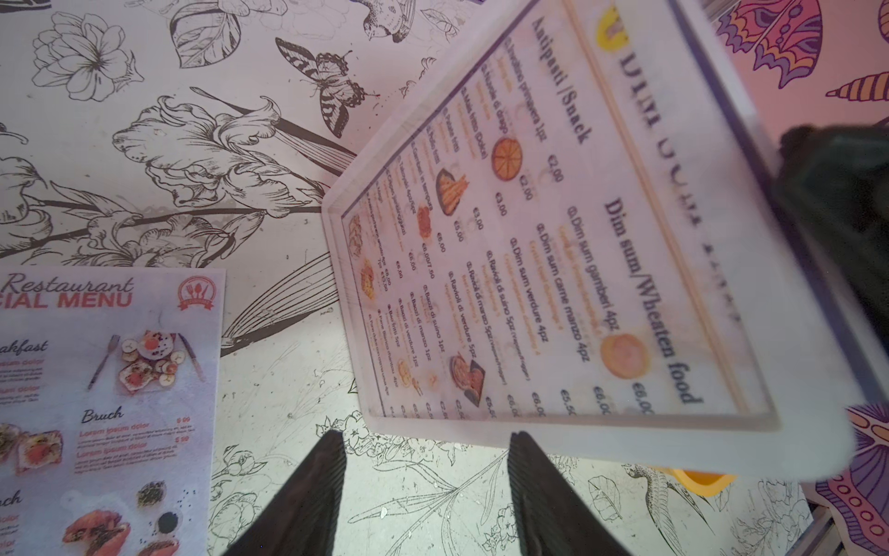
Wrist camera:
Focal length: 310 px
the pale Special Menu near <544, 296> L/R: right
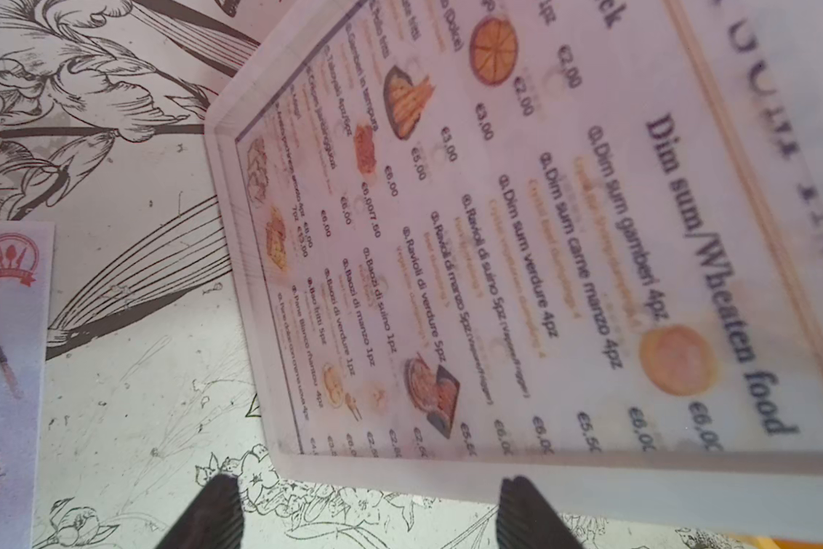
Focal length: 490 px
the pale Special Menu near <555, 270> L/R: right
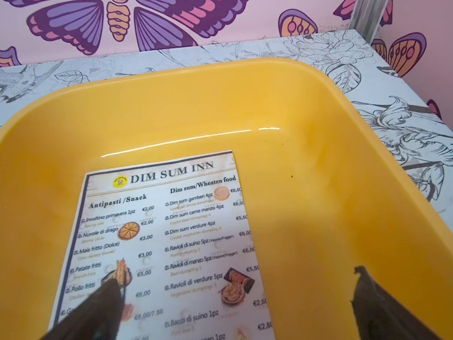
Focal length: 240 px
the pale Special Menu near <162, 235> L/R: left
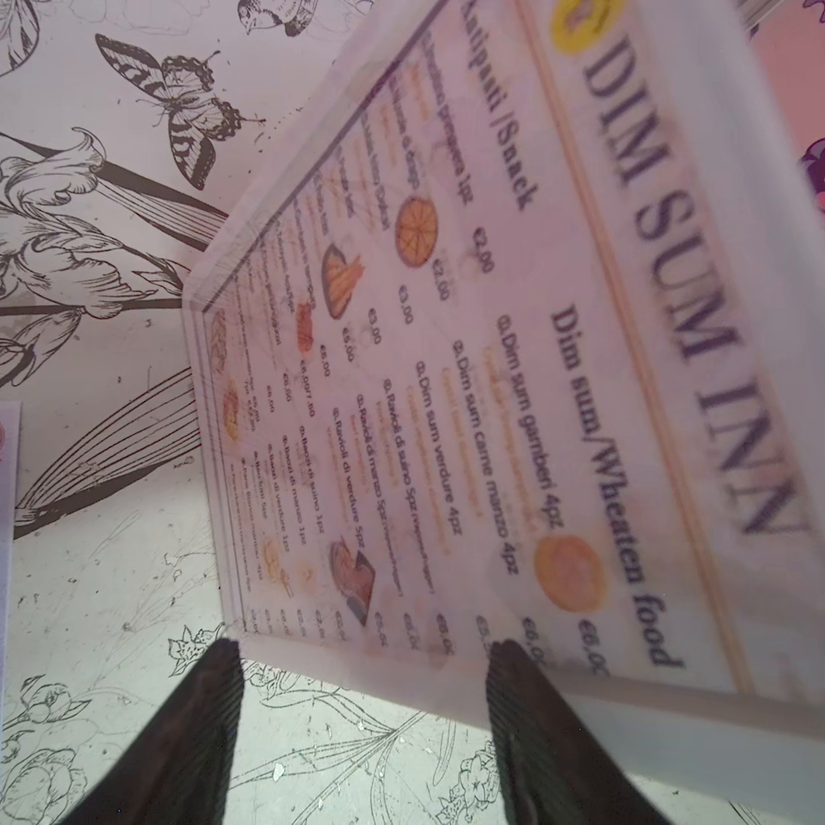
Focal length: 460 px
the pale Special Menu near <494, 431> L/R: right
